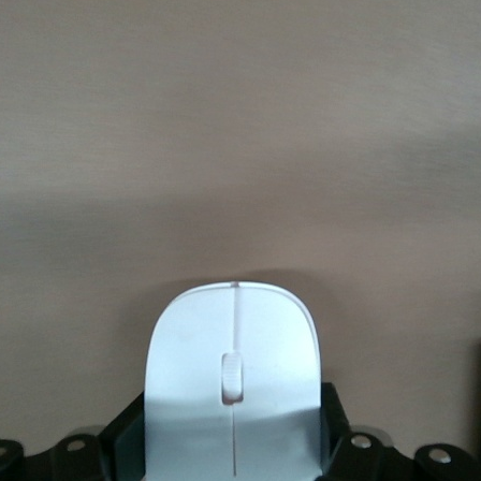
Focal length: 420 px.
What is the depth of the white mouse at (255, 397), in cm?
13.9
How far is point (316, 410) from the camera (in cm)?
13.1
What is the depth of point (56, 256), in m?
0.161
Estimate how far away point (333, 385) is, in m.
0.154
